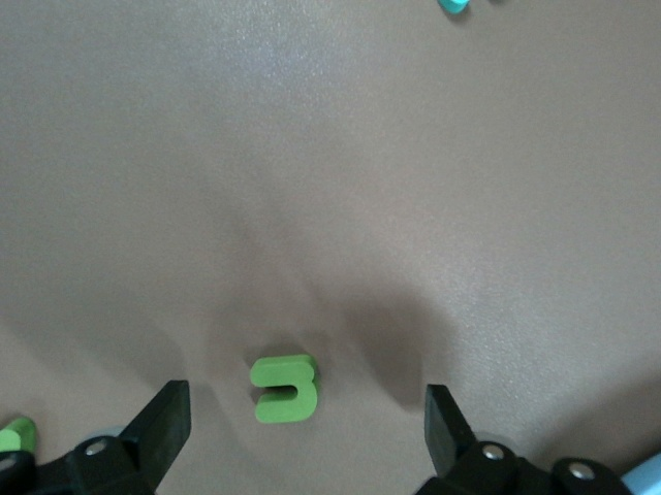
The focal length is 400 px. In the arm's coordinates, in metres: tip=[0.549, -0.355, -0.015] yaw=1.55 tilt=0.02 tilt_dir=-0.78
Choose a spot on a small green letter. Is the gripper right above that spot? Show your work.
Small green letter: pixel (290, 404)
Where the gripper would land: (308, 403)
Offset right in the image ≈ -0.005 m
Offset up in the image ≈ 0.008 m
Image right, in the arm's axes = (cos(yaw), sin(yaw)) = (cos(1.55), sin(1.55)) = (0.021, 1.000)
Image up, in the arm's axes = (-sin(yaw), cos(yaw)) = (-1.000, 0.021)
Move = offset right · image right + offset up · image up = -0.005 · (0.021, 1.000) + 0.008 · (-1.000, 0.021) = (-0.008, -0.005) m
New position = tip + move = (0.549, -0.355) + (-0.008, -0.005) = (0.541, -0.360) m
Distance to move = √((-0.008)² + (-0.005)²) = 0.009 m
Lined up (within 0.02 m)? 0.009 < 0.02, so yes
